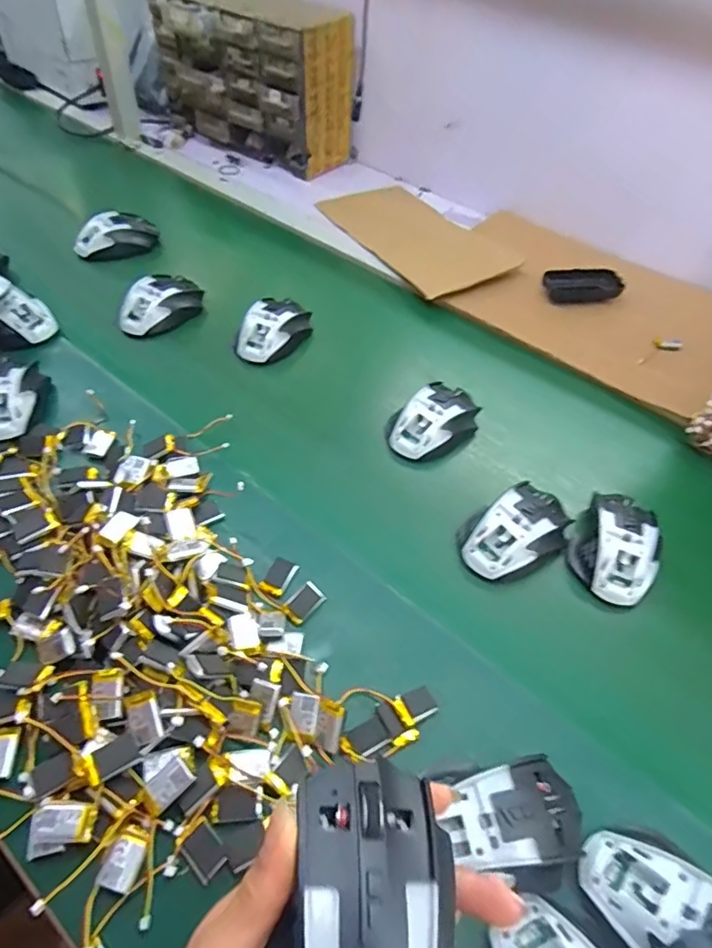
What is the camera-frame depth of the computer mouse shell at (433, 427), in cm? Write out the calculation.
Edge pixels: (465, 391), (399, 457)
Actual size parallel to the image plane ≈ 10.1 cm
Apparent size = √((465 − 399)² + (457 − 391)²) = 93 px
Focal length ≈ 530 px
Distance = focal length × actual size / apparent size = 530 × 10.1 / 93 = 57.6 cm
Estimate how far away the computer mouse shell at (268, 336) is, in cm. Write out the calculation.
Edge pixels: (238, 331), (312, 331)
Actual size parallel to the image plane ≈ 9.2 cm
Apparent size = 312 − 238 = 74 px
Distance = focal length × actual size / apparent size = 530 × 9.2 / 74 = 65.9 cm
